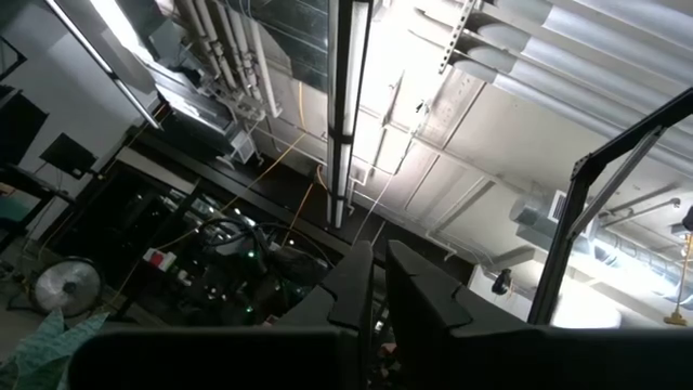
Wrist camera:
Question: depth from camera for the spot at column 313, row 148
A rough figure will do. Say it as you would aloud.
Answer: three hundred ninety centimetres

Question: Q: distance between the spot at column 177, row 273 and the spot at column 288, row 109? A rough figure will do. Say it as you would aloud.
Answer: two hundred thirteen centimetres

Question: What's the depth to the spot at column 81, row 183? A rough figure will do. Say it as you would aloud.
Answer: three hundred eighty centimetres

